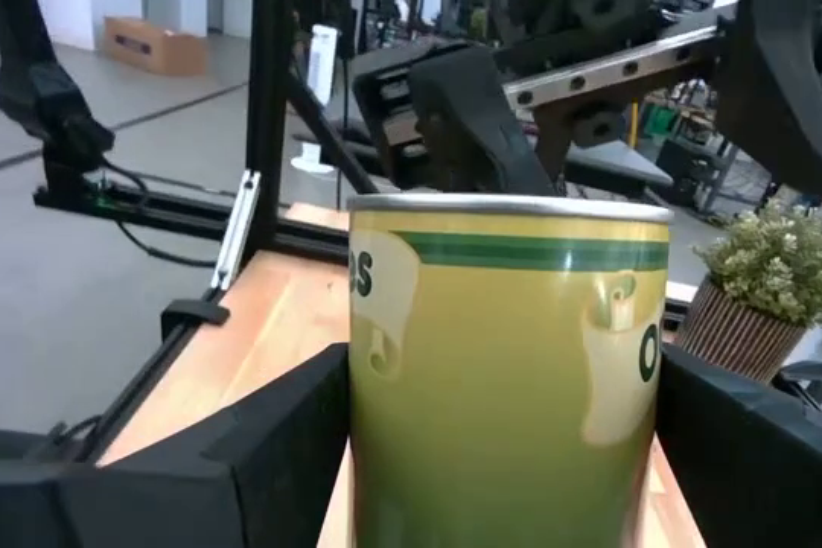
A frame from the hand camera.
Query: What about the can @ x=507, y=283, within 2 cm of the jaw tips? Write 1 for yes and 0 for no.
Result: 0
